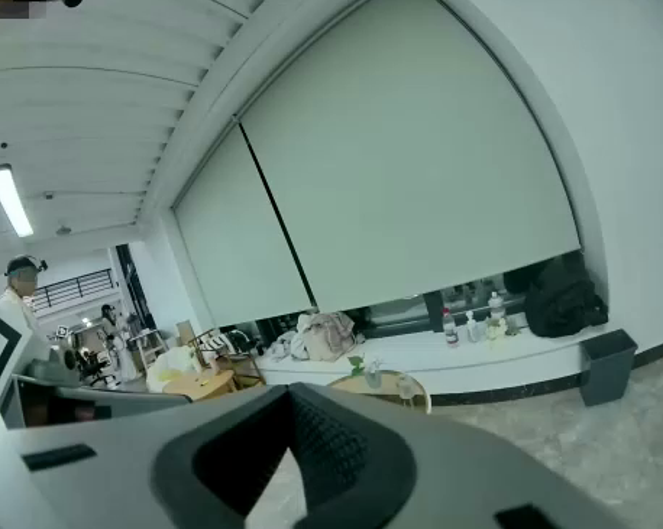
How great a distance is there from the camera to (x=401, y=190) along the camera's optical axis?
1254 millimetres

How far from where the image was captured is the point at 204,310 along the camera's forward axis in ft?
8.314

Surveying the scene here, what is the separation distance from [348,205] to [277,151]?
749mm

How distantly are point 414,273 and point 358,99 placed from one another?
44.76 inches

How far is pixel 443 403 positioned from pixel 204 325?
8.862ft

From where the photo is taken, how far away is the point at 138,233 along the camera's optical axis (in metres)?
2.768

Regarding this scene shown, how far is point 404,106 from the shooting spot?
1130mm

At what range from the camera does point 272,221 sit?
175.0cm

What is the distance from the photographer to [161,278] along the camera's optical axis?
2786 millimetres

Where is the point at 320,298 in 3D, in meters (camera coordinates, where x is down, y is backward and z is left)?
(0.262, -1.674, 0.080)

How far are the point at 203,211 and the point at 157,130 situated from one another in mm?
1018

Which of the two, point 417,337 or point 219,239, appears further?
point 219,239

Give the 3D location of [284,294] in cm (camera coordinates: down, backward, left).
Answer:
(25.6, -183.9, 40.2)

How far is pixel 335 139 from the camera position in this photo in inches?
53.77

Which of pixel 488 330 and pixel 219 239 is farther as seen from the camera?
pixel 219 239

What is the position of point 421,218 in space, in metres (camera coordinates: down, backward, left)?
(-0.259, -1.233, -0.517)

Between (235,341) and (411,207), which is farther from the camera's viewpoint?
(235,341)

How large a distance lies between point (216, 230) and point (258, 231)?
2.194ft

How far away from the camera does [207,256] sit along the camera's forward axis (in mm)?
2328

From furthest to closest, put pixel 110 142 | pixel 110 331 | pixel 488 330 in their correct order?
1. pixel 110 331
2. pixel 110 142
3. pixel 488 330

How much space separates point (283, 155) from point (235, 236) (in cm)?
91.8

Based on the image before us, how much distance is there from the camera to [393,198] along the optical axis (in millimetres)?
1288

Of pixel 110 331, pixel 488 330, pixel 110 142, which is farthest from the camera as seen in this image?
pixel 110 331
